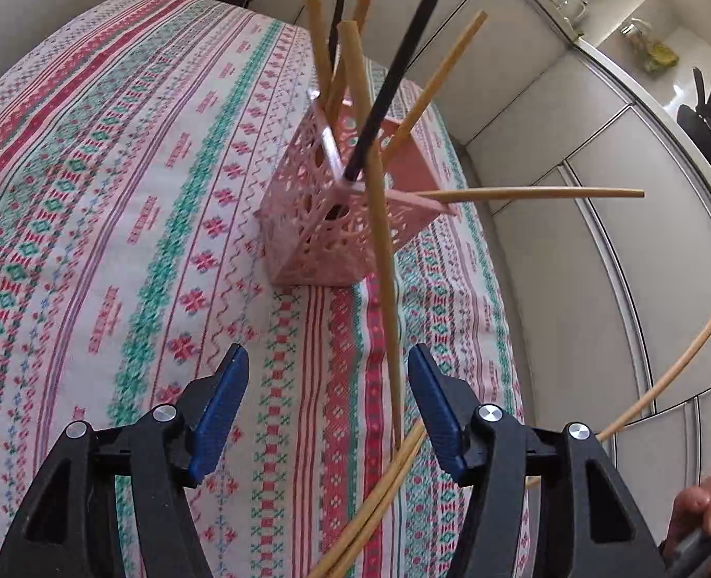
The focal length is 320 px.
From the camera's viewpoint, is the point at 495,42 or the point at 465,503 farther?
the point at 495,42

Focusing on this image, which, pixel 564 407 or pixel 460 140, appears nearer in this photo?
pixel 564 407

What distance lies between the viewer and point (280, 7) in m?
0.650

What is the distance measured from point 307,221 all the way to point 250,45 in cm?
31.3

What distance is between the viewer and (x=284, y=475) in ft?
0.472

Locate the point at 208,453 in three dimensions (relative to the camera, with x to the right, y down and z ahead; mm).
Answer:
(-38, 44, 71)

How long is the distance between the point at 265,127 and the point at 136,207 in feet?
0.456

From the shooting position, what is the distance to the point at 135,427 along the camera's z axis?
0.063 metres

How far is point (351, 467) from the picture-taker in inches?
6.50

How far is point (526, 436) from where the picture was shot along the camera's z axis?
7.2 centimetres

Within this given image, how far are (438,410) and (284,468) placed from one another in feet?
0.332

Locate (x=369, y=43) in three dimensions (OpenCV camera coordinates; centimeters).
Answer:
(6.0, -75.6, 78.4)

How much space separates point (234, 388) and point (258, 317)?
8.2 cm

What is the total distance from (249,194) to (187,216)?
0.050 metres

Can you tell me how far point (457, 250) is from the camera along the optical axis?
1.052 ft

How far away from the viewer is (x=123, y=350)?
125 mm

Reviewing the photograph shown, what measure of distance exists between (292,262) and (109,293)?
0.340 ft

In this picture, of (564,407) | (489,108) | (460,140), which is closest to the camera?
(564,407)

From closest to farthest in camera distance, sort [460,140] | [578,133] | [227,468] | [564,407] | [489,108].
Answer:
[227,468]
[564,407]
[578,133]
[489,108]
[460,140]

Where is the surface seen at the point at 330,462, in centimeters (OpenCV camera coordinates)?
(-1.2, 9.7, 16.0)

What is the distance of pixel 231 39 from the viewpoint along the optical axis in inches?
10.95

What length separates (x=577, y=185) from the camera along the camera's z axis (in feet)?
2.311

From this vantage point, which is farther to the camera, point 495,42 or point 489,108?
point 489,108
